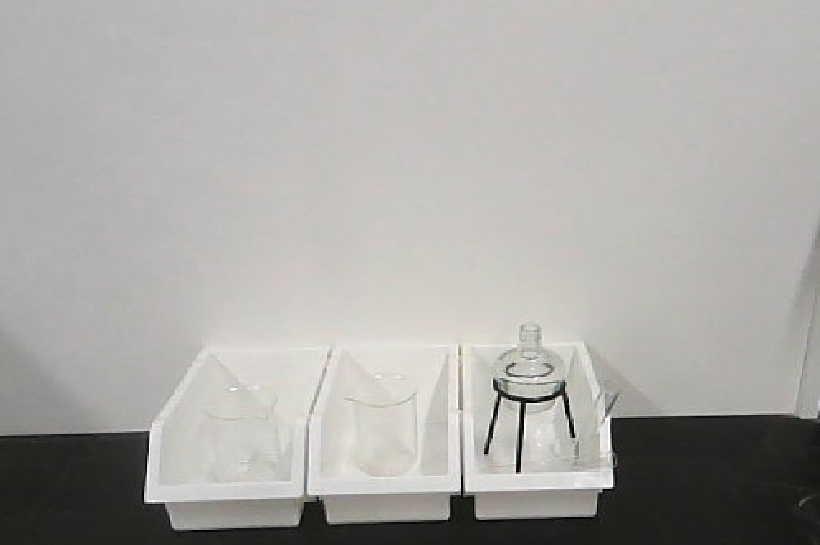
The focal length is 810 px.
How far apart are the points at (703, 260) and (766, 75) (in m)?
0.217
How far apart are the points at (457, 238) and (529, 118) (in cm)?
16.1
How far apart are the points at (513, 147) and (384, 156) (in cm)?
14.5
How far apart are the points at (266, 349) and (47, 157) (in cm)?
31.5
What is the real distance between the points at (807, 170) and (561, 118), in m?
0.302
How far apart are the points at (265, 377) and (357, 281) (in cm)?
16.7
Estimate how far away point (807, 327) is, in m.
1.034
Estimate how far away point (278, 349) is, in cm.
99.3
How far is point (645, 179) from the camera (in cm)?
94.3
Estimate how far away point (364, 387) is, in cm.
101.4
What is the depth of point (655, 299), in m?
0.999
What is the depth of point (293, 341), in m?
0.995
